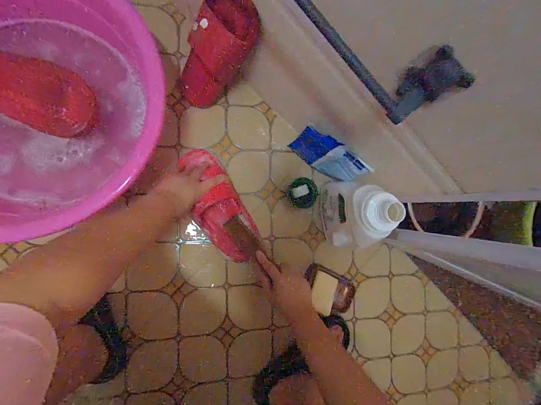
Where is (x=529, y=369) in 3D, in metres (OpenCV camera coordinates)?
(0.572, 0.370, 0.549)

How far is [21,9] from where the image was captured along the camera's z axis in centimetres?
46.9

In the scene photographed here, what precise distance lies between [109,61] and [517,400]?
1.175 meters

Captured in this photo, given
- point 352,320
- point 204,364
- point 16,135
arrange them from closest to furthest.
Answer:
point 16,135 → point 204,364 → point 352,320

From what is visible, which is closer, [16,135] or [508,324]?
[16,135]

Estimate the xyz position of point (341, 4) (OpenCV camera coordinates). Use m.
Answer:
(0.172, -0.480, 0.601)

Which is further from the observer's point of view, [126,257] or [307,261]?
[307,261]

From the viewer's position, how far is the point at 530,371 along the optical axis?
54.5cm

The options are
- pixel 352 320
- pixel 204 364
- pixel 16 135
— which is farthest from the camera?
pixel 352 320

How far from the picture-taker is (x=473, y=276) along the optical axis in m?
0.566

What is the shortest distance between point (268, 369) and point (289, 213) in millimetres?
349

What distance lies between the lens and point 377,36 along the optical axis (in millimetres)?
582

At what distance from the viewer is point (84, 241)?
0.457 m

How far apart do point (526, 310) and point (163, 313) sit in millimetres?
755

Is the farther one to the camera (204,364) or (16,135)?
(204,364)

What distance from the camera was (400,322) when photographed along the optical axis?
671 millimetres

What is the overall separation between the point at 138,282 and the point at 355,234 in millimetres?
453

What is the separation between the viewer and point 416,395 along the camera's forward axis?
0.646 metres

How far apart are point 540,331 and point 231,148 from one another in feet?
2.384

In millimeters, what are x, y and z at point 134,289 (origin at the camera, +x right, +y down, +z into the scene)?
(-284, 181, 518)

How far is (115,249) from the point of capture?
1.616ft

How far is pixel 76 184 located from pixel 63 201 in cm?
4.0

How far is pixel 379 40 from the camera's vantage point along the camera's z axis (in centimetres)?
58.1
